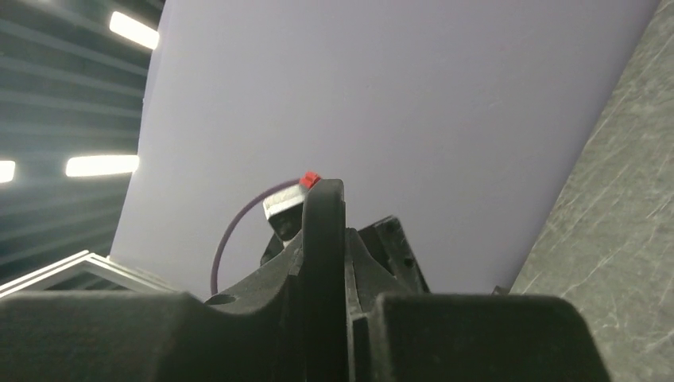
Let me know the depth of point (153, 241). Use centimetres. Return JSON.
=> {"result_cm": 82}
How far into the scene is point (47, 239), counting from the camera, in centimetres? Return JSON.
=> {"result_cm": 218}
Which sits in front relative to the camera, point (75, 176) or point (530, 48)? Return JSON.
=> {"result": "point (530, 48)"}
In the actual world, point (530, 48) is how far from point (75, 176), in centimetres? Return JSON.
=> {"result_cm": 259}
Distance from camera to point (431, 158): does it exceed 30 centimetres? Return JSON.
=> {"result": true}
